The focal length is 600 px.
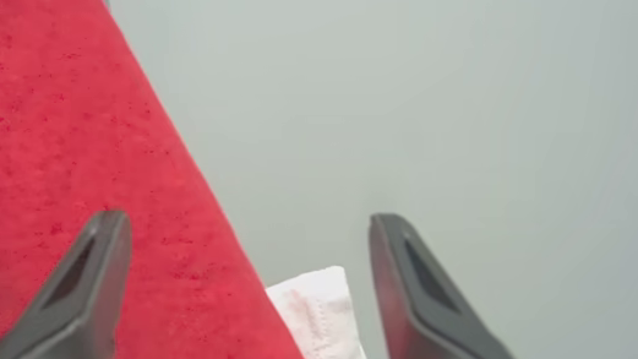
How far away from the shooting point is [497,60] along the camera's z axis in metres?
0.599

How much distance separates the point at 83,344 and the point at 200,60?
2.262 ft

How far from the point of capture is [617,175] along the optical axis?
1.933ft

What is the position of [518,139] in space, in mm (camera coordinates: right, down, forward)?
(189, -39, 615)

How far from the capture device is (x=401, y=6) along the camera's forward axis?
0.616 m

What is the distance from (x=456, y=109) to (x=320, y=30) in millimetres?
165

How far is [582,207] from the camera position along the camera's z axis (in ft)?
2.000

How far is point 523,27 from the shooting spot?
1.903 feet

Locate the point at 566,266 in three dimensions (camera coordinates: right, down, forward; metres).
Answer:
(0.240, 0.086, 0.633)

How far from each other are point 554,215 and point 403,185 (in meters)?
0.148

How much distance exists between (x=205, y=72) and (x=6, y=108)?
24.89 inches

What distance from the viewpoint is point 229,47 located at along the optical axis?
71.2 cm

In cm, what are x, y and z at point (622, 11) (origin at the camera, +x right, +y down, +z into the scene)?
(25.3, -14.2, 54.7)

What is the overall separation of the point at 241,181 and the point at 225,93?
11.5 cm

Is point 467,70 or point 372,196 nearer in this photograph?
point 467,70

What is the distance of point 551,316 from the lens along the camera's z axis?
2.144ft

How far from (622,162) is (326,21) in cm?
31.1

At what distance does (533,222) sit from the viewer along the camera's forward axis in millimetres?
633

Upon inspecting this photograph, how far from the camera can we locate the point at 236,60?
715 mm
